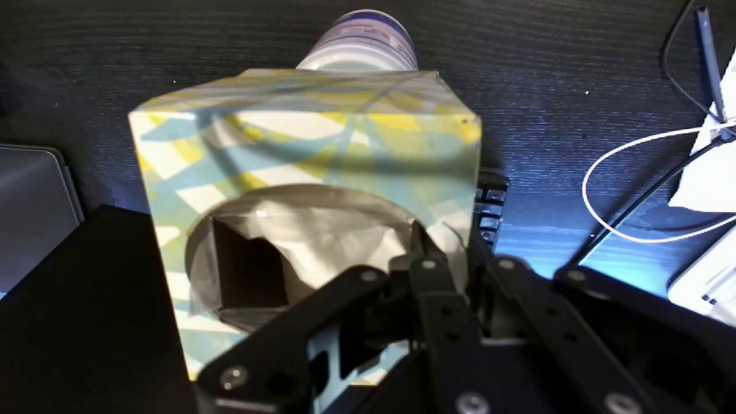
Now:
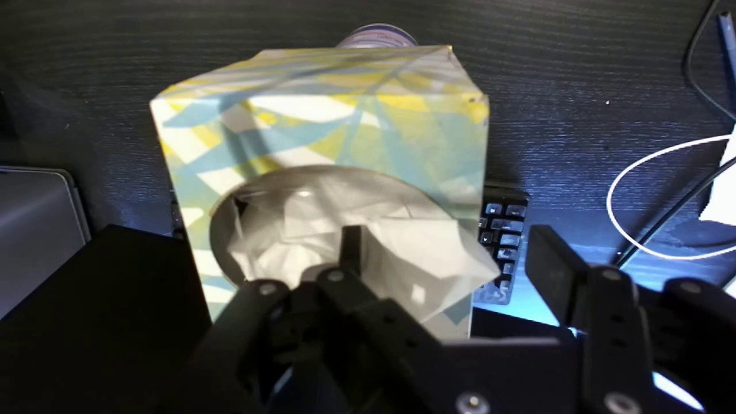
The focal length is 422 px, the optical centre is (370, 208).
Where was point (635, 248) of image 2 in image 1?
[606, 231]
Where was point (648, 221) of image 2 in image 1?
[620, 205]
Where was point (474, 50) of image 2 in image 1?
[459, 39]
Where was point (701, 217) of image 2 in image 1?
[670, 203]
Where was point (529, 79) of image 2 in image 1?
[512, 68]
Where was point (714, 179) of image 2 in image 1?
[684, 168]
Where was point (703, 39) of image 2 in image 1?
[680, 33]
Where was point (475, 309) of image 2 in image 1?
hidden
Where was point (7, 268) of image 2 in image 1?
[0, 243]
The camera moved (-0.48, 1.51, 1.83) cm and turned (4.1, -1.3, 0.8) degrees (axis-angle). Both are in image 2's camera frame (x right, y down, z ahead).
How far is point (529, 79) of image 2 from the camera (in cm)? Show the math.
In image 1: (512, 68)
Lens distortion: small
Without the rotation = (512, 68) rotated by (-4.1, 1.3, -0.8) degrees = (518, 98)
Disparity in y = 98 − 79 = 19 px
Pixels from centre = 98 − 208 = -110 px
Depth = (focal length × move down − pixels from centre × move ahead) / disparity = (422 × 1.51 − (-110) × 1.83) / 19 = (637.22 − (-201.3)) / 19 = 838.52 / 19 = 44.1 cm
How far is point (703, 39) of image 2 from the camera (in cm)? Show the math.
In image 1: (680, 33)
Lens distortion: small
Without the rotation = (680, 33) rotated by (-4.1, 1.3, -0.8) degrees = (684, 61)
Disparity in y = 61 − 39 = 22 px
Pixels from centre = 61 − 208 = -147 px
Depth = (focal length × move down − pixels from centre × move ahead) / disparity = (422 × 1.51 − (-147) × 1.83) / 22 = (637.22 − (-269.01)) / 22 = 906.23 / 22 = 41.2 cm
